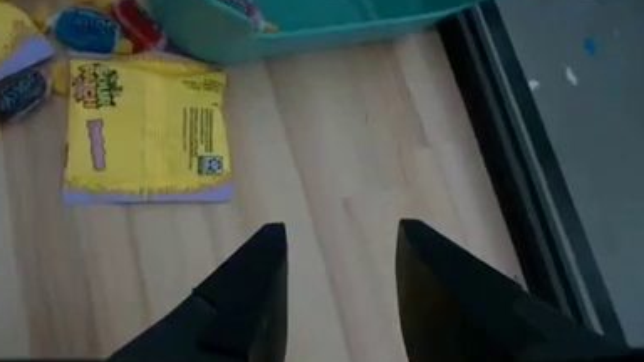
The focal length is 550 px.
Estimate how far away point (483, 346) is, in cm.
6.5
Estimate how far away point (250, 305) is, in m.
0.07
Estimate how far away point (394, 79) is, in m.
0.35
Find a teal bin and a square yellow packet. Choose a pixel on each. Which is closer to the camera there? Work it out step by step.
Teal bin: pixel (336, 5), depth ~ 34.0 cm
Square yellow packet: pixel (146, 133), depth ~ 26.6 cm
Depths: 26.6 < 34.0
Answer: square yellow packet
